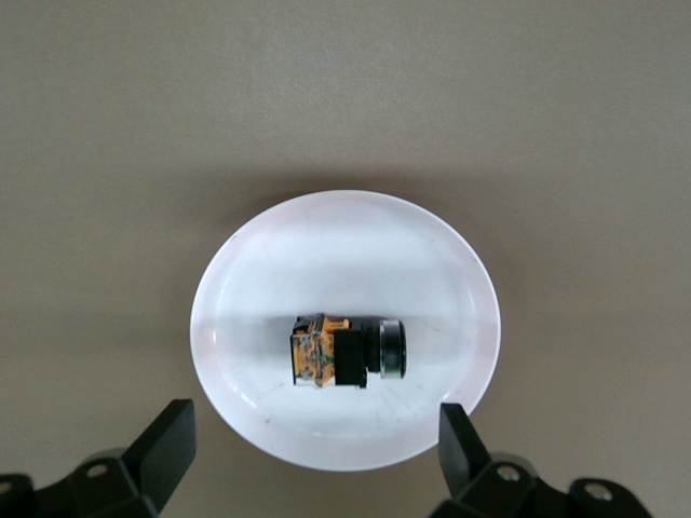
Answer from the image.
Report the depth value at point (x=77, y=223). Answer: about 10 in
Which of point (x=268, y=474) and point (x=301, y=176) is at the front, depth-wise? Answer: point (x=301, y=176)
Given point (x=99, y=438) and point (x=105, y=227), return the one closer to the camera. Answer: point (x=105, y=227)
